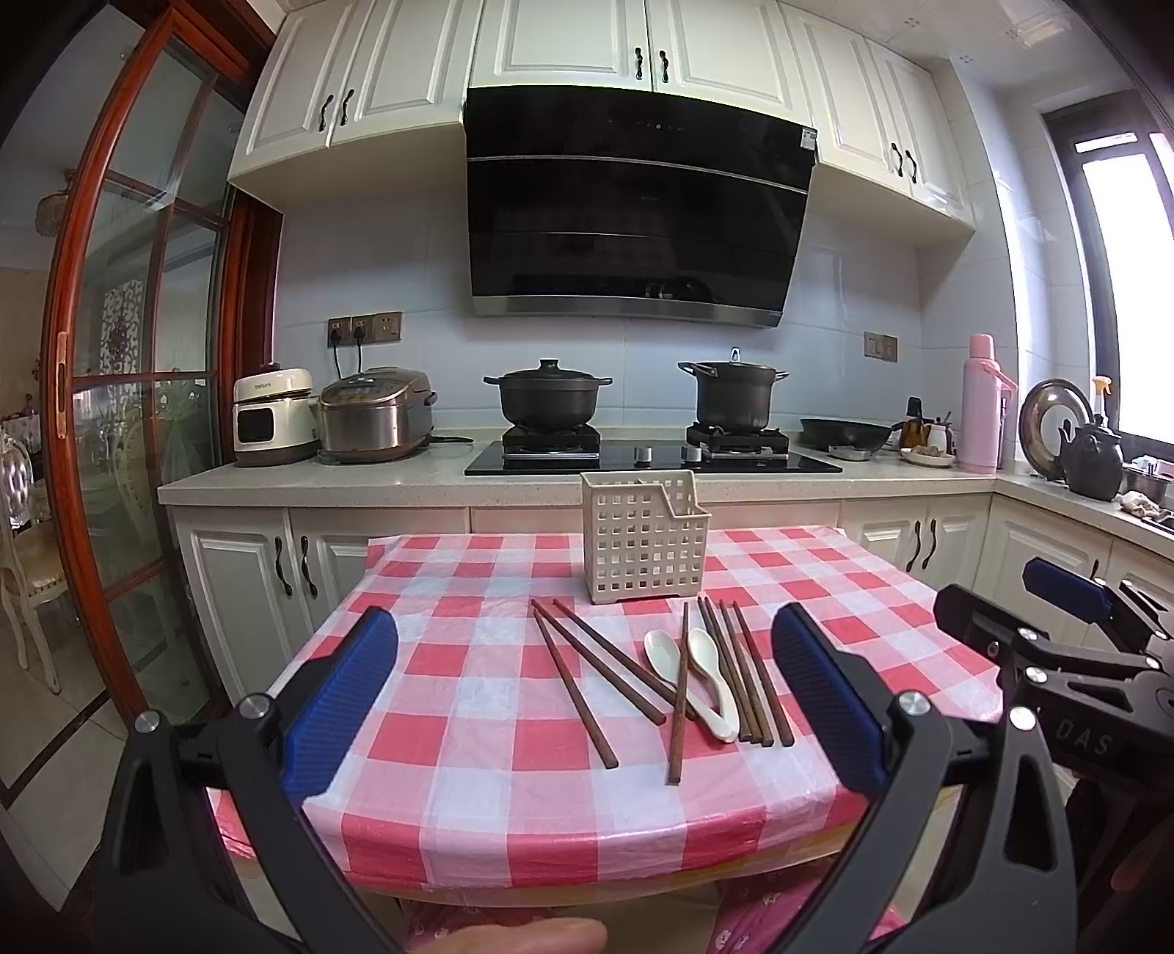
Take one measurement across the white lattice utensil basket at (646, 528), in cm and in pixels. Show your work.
Actual size ≈ 14.9 cm
Opposite edges: (583, 538), (706, 534)
Apparent size = sqrt((706 - 583)^2 + (538 - 534)^2) = 123 px
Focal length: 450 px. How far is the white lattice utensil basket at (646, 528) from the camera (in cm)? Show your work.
Depth = focal length * actual size / apparent size = 450 * 14.9 / 123 = 54.5 cm
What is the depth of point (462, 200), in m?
1.173
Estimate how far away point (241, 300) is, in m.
1.093
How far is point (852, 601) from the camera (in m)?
0.507
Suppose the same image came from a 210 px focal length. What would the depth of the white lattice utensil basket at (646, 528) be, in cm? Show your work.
Depth = focal length * actual size / apparent size = 210 * 14.9 / 123 = 25.4 cm
